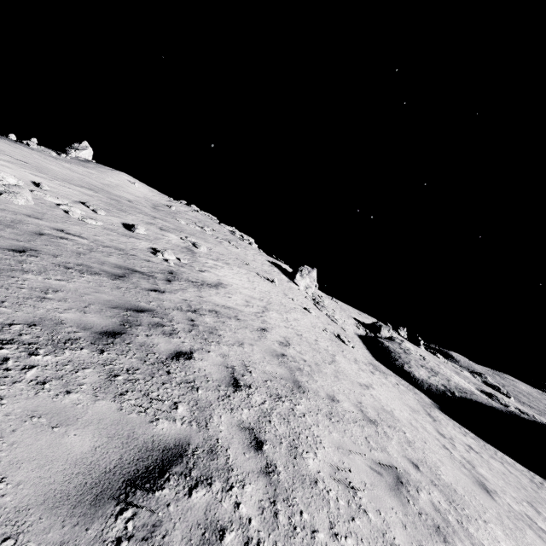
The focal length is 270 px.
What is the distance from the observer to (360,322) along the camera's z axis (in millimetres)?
40781

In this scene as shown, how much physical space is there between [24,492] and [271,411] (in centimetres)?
321

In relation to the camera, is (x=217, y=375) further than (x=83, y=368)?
Yes

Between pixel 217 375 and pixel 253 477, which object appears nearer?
pixel 253 477

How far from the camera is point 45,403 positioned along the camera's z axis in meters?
2.58

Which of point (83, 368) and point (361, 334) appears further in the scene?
point (361, 334)

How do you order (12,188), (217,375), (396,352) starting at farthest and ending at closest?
(396,352), (12,188), (217,375)

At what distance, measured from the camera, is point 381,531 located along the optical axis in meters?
3.13

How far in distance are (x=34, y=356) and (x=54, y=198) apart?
1304 cm

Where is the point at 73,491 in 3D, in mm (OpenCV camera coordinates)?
(-1447, 1589, 1982)

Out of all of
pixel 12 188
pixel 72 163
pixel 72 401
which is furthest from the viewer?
pixel 72 163

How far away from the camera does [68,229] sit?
1034 centimetres

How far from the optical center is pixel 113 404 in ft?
9.68

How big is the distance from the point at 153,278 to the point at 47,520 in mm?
8662

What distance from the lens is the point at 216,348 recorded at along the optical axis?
5863mm

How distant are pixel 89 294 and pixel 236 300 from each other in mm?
8113

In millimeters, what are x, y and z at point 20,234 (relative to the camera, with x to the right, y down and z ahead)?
(-7070, -1089, 7656)

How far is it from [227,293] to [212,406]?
10275 mm

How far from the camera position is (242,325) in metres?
9.31

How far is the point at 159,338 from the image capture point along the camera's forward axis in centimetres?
507

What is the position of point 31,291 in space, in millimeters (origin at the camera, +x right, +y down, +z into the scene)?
(-4066, 309, 4605)

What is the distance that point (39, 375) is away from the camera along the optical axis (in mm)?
2875

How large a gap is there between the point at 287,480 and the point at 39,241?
29.2 feet
